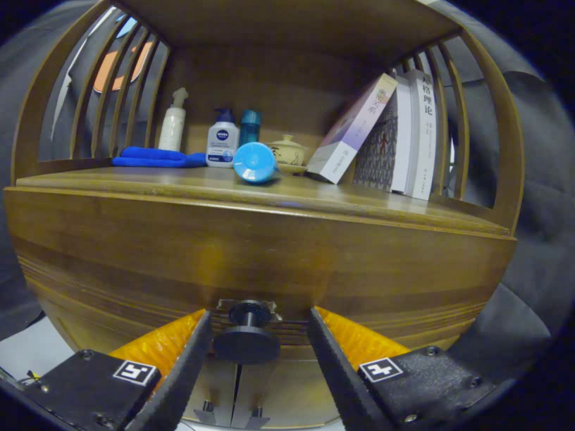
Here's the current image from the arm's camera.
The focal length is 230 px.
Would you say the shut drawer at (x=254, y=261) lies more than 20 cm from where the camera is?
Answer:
no
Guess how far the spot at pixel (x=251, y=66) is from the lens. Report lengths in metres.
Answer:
The spot at pixel (x=251, y=66) sits about 0.543 m away.
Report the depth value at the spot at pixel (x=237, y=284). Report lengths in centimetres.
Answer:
Somewhere near 13.2 cm.
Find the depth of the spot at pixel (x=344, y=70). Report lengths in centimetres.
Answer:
About 51.5 cm from the camera.
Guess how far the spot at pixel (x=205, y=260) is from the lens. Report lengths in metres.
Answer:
That's 0.125 m.
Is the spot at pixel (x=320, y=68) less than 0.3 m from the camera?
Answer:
no
